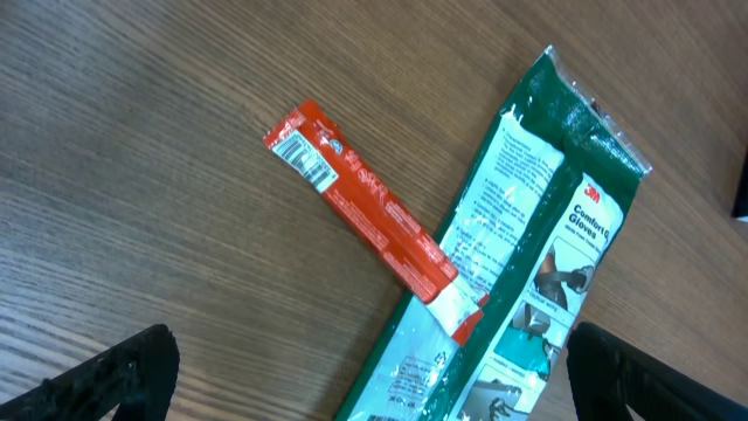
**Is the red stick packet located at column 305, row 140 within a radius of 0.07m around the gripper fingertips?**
no

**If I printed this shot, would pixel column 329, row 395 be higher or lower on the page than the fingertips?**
lower

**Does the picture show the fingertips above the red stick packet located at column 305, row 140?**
no

